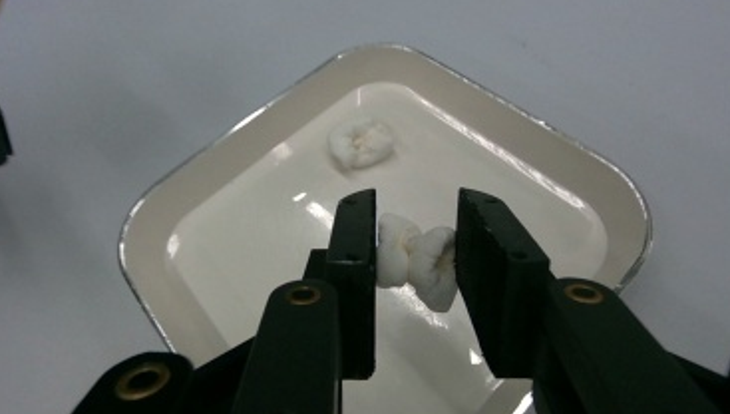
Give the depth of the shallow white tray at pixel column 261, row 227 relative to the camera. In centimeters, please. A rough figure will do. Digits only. 18
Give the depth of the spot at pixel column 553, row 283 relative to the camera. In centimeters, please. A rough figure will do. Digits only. 7
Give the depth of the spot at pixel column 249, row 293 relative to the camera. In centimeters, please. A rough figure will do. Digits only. 16
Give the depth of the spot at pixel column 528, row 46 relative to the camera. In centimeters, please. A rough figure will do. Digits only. 21
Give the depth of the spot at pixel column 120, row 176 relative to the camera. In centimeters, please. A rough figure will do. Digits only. 21
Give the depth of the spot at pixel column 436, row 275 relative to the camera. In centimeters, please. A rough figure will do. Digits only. 9
